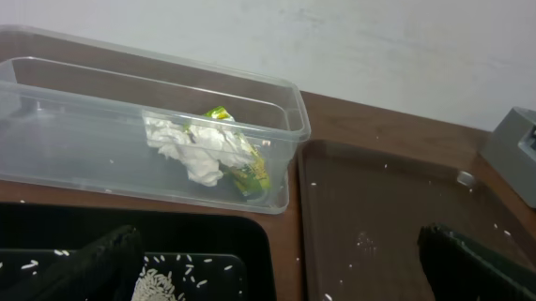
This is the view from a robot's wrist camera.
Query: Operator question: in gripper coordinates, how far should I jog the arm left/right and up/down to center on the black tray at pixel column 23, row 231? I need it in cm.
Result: The in-plane displacement from the gripper axis to the black tray at pixel column 23, row 231 amounts to 19.2 centimeters to the left and 9.5 centimeters down.
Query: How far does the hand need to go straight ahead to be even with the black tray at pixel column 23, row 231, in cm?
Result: Ignoring sideways offset, the black tray at pixel column 23, row 231 is ahead of the fingertips along the tool axis by 10.0 centimeters.
